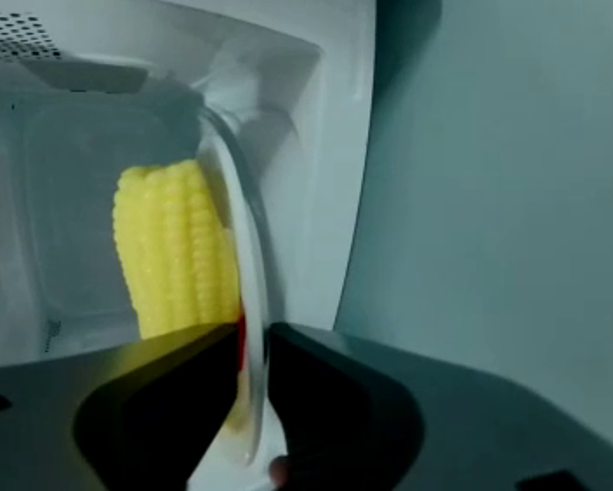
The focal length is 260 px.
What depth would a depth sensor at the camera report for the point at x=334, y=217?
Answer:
~104 millimetres.
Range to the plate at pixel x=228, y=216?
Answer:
~98 millimetres.
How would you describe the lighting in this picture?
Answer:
The lighting is rather dim, with a cool bluish-green cast.
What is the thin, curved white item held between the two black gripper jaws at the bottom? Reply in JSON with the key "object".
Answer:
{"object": "plate"}
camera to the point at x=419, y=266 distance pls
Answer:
~109 millimetres.
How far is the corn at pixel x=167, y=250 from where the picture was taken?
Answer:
~90 millimetres.
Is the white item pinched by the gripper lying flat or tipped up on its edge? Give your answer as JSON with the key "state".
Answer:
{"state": "tipped up on its edge"}
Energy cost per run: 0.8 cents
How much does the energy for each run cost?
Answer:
0.8 cents
